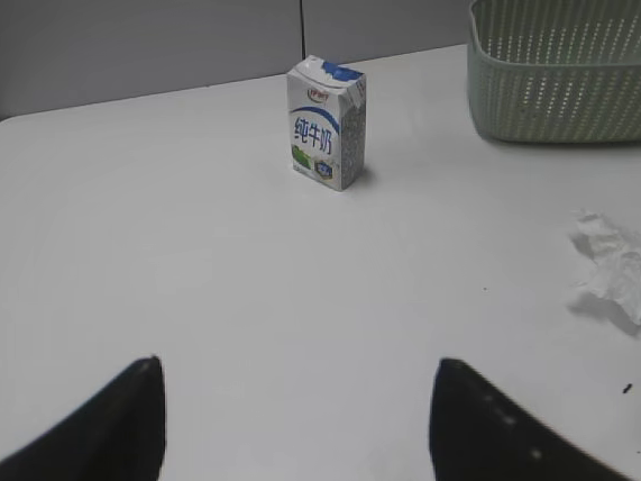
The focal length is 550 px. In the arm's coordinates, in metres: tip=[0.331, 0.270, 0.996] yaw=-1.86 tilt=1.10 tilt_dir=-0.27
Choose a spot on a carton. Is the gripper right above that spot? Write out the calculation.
Carton: pixel (326, 123)
Going straight down, the gripper lands: below the picture
Error right in the picture ≈ 0.022 m
Error up in the picture ≈ 0.336 m
Picture right, in the arm's axes = (cos(yaw), sin(yaw)) = (cos(-1.86), sin(-1.86)) = (-0.285, -0.958)
Picture up, in the arm's axes = (-sin(yaw), cos(yaw)) = (0.958, -0.285)
Move = error right × picture right + error up × picture up = 0.022 × (-0.285, -0.958) + 0.336 × (0.958, -0.285) = (0.316, -0.117) m
Goal = tip + move = (0.331, 0.270) + (0.316, -0.117) = (0.647, 0.153) m
Distance to move = √(0.316² + (-0.117)²) = 0.337 m
Lined up (within 0.02 m)? 0.337 ≥ 0.02, so no
